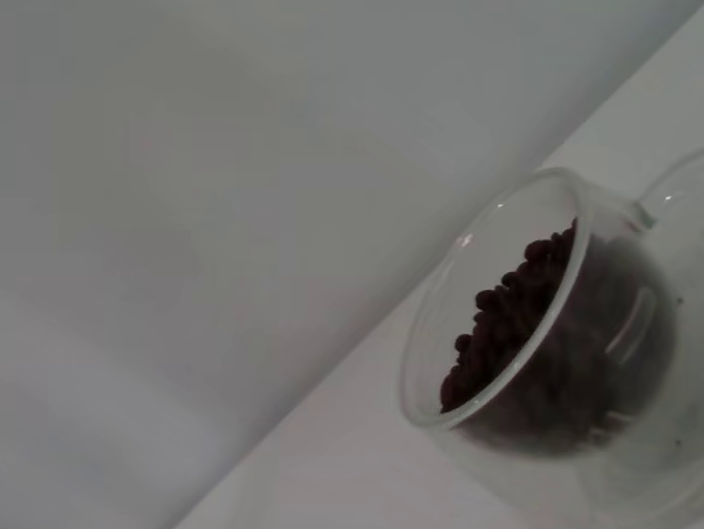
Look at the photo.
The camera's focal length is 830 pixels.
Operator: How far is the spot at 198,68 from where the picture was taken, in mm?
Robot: It's 486 mm away.
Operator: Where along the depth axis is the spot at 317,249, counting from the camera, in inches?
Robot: Depth: 22.2 in.
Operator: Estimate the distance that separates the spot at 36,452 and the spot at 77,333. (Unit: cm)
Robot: Close to 15.2 cm.
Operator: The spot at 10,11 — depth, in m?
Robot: Maybe 0.472 m.
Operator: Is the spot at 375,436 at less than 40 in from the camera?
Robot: Yes.
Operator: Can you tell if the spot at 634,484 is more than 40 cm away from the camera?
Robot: No.
